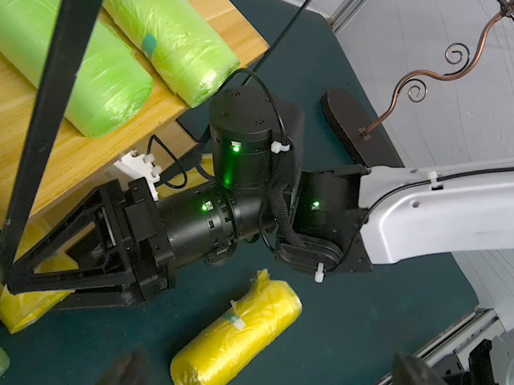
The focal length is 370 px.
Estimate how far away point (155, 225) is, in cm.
24.8
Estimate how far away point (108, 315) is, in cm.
33.6
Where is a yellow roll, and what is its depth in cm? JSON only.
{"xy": [209, 362], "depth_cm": 32.2}
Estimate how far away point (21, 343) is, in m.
0.29
